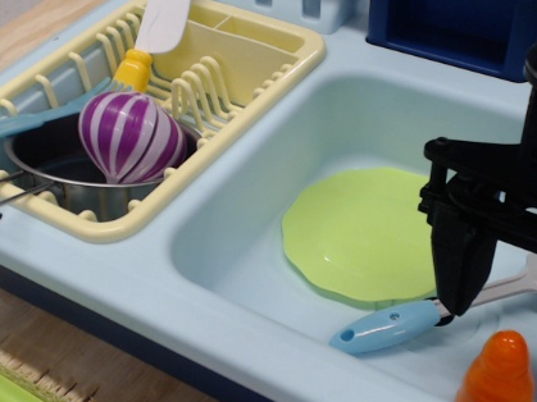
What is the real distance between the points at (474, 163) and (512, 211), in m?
0.024
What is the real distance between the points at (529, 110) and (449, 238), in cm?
6.0
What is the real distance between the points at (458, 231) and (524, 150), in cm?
4.2
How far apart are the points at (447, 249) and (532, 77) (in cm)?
7.7
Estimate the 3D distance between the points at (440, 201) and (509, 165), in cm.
2.7
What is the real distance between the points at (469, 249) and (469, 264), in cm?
0.9
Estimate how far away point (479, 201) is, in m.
0.288
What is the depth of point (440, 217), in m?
0.284
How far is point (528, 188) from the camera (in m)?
0.259
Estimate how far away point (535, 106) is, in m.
0.243
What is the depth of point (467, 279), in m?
0.300
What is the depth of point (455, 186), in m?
0.284
